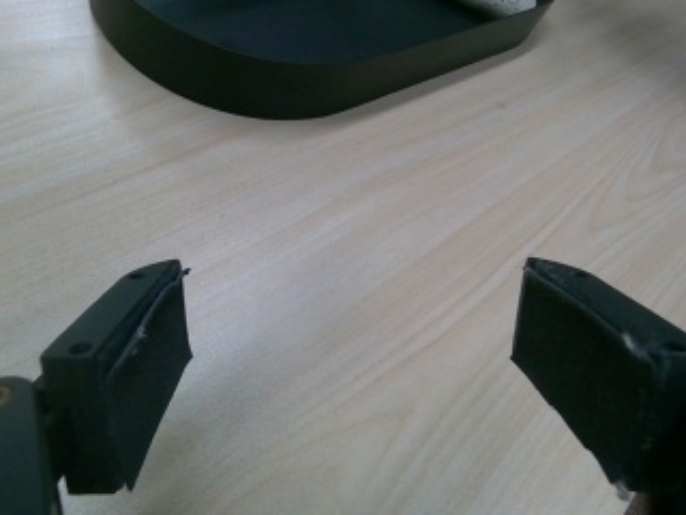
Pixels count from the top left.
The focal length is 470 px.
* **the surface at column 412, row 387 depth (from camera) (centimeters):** 15.8
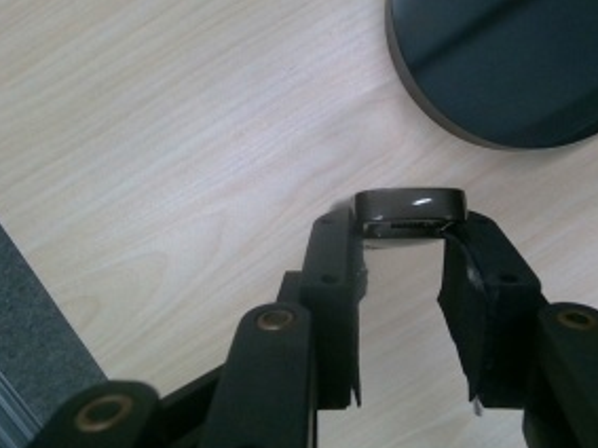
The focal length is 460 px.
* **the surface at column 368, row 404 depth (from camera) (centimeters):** 27.6
